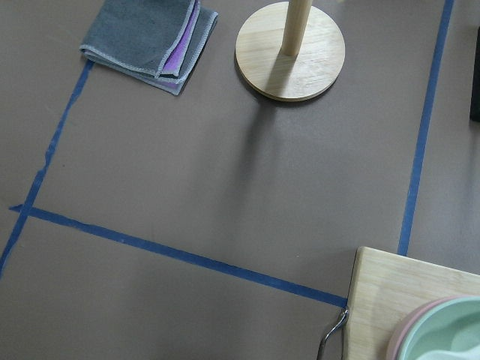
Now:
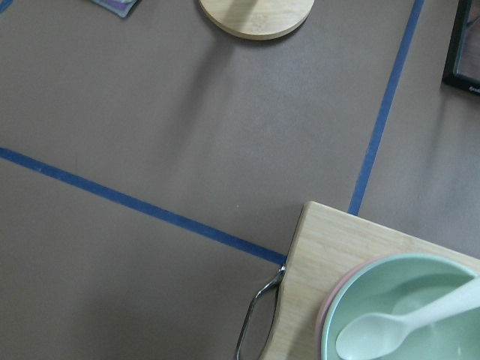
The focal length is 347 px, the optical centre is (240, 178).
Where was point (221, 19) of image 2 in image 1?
[263, 88]
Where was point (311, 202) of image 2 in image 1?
[364, 248]
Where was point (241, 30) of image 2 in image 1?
[282, 95]
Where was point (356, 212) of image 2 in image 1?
[405, 251]
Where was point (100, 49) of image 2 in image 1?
[160, 126]
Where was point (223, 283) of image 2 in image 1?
[293, 328]
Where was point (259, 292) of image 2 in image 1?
[327, 335]
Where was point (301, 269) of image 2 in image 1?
[363, 311]
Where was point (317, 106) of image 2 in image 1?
[358, 156]
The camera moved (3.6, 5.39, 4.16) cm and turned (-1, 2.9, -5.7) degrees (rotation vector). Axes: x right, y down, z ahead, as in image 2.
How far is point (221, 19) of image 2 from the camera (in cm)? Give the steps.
In image 1: (263, 88)
Lens distortion: small
With the camera's turn undone = (263, 88) rotated by (1, -2.9, 5.7) degrees = (255, 84)
Shift in y = 84 - 19 = 65 px
Pixels from centre = 84 - 178 = -94 px
Depth = (focal length * move down - pixels from centre * move ahead) / shift = (347 * 5.39 - (-94) * 4.16) / 65 = (1870.33 - (-391.04)) / 65 = 2261.37 / 65 = 34.8 cm
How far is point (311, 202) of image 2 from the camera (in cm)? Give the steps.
In image 1: (364, 248)
Lens distortion: small
With the camera's turn undone = (364, 248) rotated by (1, -2.9, 5.7) degrees = (337, 252)
Shift in y = 252 - 202 = 50 px
Pixels from centre = 252 - 178 = 74 px
Depth = (focal length * move down - pixels from centre * move ahead) / shift = (347 * 5.39 - 74 * 4.16) / 50 = (1870.33 - 307.84) / 50 = 1562.49 / 50 = 31.2 cm
